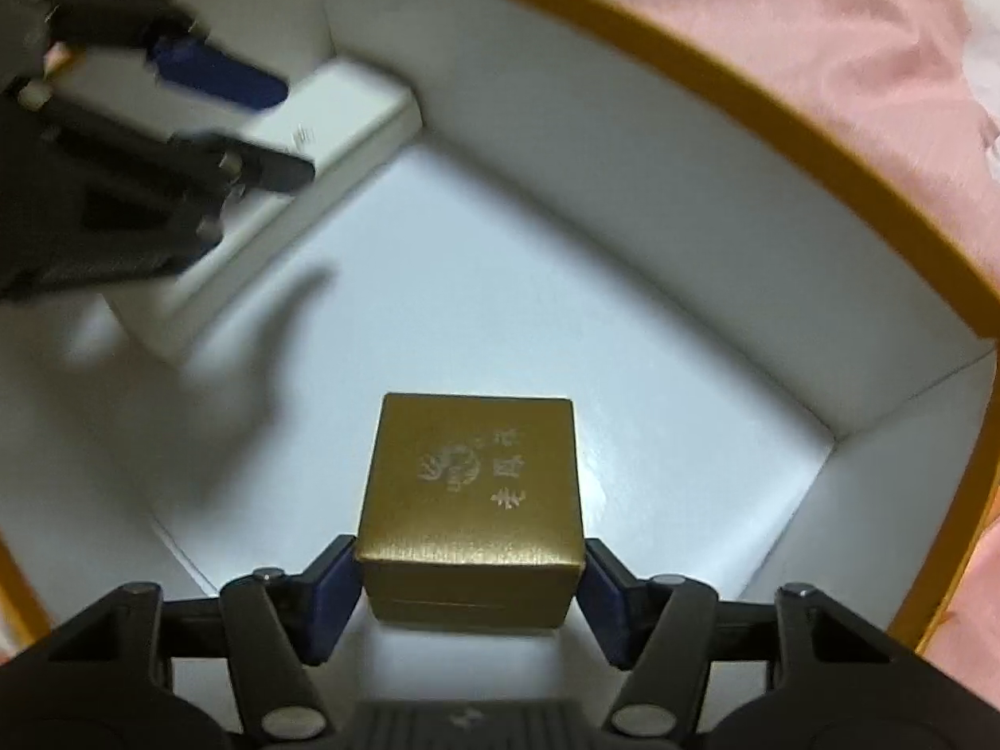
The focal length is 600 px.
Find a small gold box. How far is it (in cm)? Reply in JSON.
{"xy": [470, 532], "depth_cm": 12.9}
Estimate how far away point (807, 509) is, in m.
0.197
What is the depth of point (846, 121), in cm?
19.0
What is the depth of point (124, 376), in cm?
23.1
